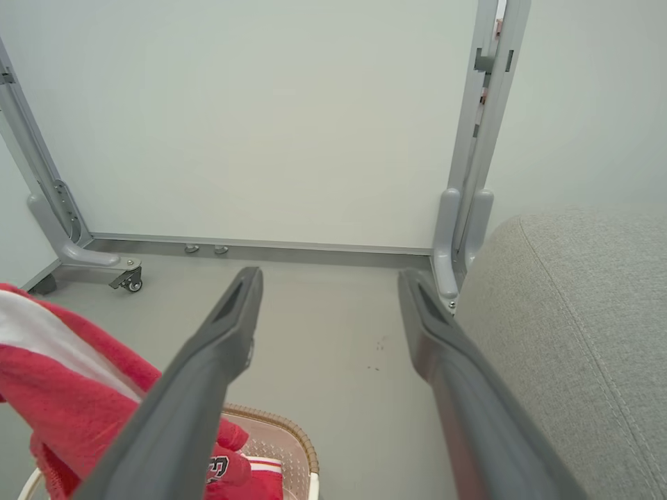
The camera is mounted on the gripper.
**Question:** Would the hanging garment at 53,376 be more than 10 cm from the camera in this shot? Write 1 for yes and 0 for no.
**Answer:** 1

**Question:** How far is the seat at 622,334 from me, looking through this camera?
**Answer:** Close to 26.9 cm.

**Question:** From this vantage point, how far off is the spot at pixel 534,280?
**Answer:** 35.9 cm.

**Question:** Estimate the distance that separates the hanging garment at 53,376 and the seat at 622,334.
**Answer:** Roughly 38.2 cm in a straight line.

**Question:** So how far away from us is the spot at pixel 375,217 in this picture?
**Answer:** Its depth is about 78.9 cm.

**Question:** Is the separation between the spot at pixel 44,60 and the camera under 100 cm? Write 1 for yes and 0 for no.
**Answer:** 1

